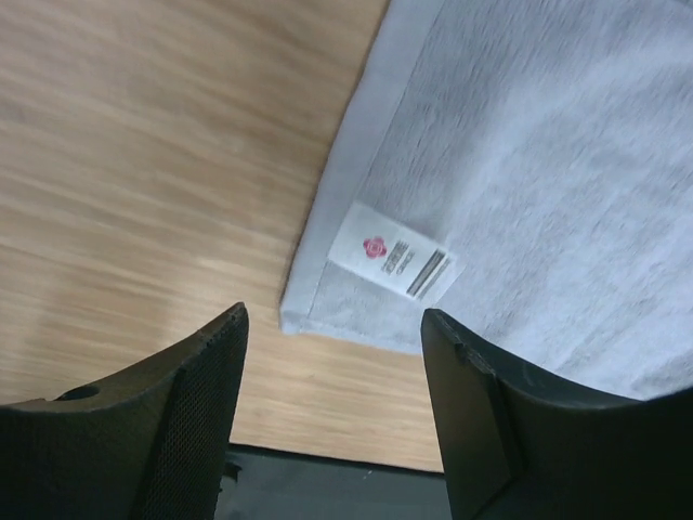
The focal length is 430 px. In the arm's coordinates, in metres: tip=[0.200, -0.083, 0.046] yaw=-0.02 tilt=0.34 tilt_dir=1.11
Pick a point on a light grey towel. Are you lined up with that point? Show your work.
Light grey towel: at (518, 130)
Going straight down, the gripper lands at: (325, 258)
Error right in the picture ≈ 0.073 m
Error up in the picture ≈ 0.052 m
Picture right, in the arm's axes = (cos(yaw), sin(yaw)) = (cos(-0.02), sin(-0.02)) = (1.000, -0.020)
Picture up, in the arm's axes = (-sin(yaw), cos(yaw)) = (0.020, 1.000)
Move = error right × picture right + error up × picture up = 0.073 × (1.000, -0.020) + 0.052 × (0.020, 1.000) = (0.074, 0.051) m
Goal = tip + move = (0.200, -0.083) + (0.074, 0.051) = (0.274, -0.032) m
Length of the move = √(0.074² + 0.051²) = 0.090 m
Lined up (within 0.02 m)? 0.090 ≥ 0.02, so no
